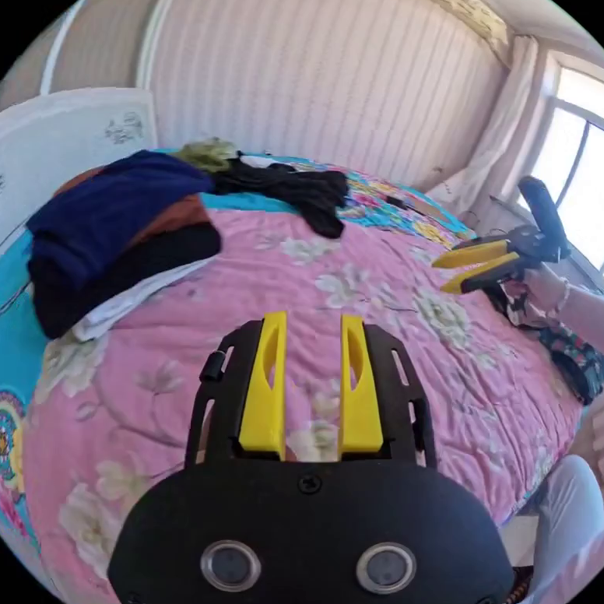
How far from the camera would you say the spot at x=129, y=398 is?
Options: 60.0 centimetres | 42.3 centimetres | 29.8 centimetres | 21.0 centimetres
21.0 centimetres
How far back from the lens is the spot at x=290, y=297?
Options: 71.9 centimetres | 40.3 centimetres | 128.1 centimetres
40.3 centimetres
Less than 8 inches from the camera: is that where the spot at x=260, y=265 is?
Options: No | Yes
No
